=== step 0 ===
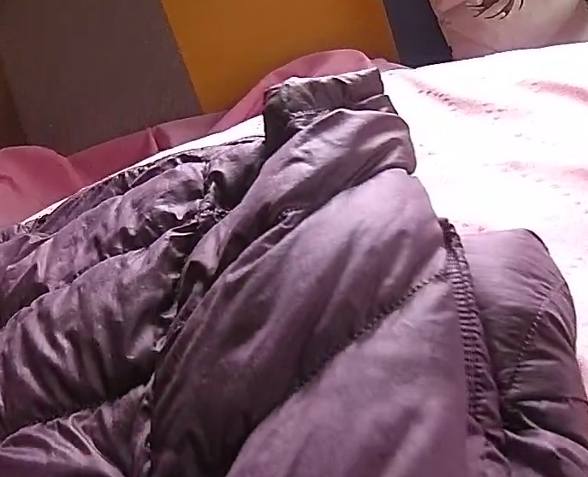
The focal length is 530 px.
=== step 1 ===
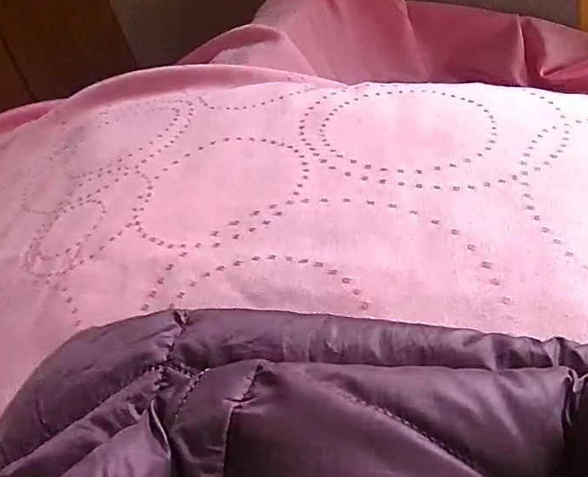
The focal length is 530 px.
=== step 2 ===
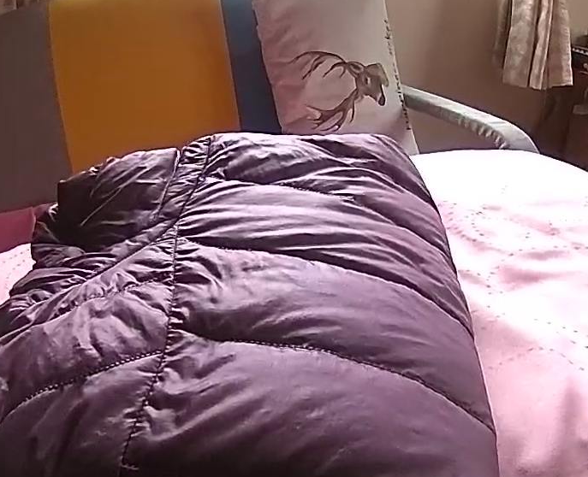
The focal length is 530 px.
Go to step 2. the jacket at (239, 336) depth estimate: 188 millimetres
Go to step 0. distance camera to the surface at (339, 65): 851 millimetres
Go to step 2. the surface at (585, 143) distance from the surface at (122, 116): 1502 millimetres
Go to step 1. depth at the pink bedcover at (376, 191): 242 millimetres
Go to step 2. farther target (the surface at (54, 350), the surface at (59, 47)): The surface at (59, 47)
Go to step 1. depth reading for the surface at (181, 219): 268 millimetres
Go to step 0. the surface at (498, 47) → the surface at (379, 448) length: 870 millimetres
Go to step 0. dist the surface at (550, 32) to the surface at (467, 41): 146 millimetres
